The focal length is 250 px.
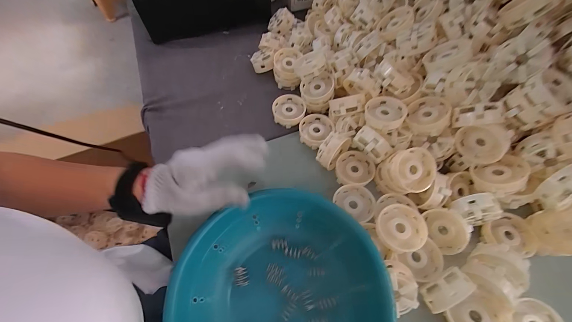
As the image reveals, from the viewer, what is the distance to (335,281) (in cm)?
36.4

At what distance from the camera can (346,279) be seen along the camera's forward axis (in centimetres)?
36.2

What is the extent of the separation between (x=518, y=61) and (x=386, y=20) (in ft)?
0.80

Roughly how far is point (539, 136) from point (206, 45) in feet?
2.28

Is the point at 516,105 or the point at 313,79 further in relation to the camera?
the point at 313,79

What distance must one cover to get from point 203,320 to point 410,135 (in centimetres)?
41.8

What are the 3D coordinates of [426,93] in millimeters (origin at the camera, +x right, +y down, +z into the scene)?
(242, -117, 429)

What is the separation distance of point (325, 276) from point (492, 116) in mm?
337

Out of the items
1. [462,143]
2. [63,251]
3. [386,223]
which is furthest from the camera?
[462,143]

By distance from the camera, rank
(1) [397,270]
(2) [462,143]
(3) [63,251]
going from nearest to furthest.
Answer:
(3) [63,251], (1) [397,270], (2) [462,143]

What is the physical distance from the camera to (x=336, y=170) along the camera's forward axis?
0.46 metres

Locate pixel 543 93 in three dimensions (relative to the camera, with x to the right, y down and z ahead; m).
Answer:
(0.348, -0.091, 0.338)

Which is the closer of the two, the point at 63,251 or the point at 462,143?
the point at 63,251

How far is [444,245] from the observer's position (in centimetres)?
38.8

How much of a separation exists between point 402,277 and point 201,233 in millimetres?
272

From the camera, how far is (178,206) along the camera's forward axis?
30.6 centimetres

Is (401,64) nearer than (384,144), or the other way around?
(384,144)

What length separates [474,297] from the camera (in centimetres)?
35.4

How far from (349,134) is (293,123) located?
0.12 metres

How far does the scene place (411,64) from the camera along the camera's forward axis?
454 mm

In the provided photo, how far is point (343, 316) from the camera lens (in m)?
0.34

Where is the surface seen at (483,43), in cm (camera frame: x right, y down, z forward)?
(32.8, -19.5, 41.3)

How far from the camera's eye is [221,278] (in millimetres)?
370
